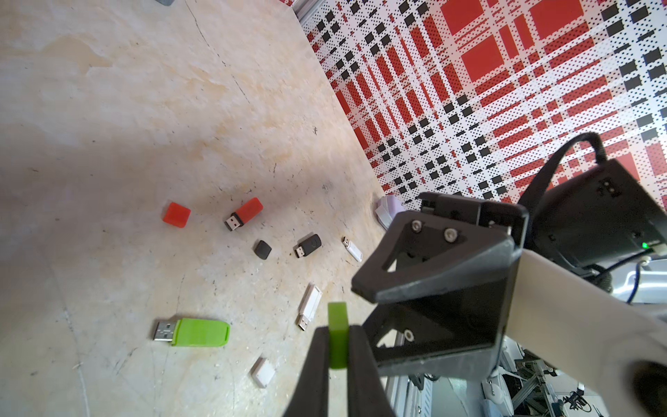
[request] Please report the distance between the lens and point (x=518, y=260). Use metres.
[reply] 0.133 metres
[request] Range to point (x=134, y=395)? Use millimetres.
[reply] 157 millimetres
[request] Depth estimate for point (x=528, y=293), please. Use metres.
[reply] 0.132 metres
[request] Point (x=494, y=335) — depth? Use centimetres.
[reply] 12.7 centimetres
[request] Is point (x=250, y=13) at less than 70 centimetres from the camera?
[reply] yes
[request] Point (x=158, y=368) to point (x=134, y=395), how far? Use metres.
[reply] 0.017 metres
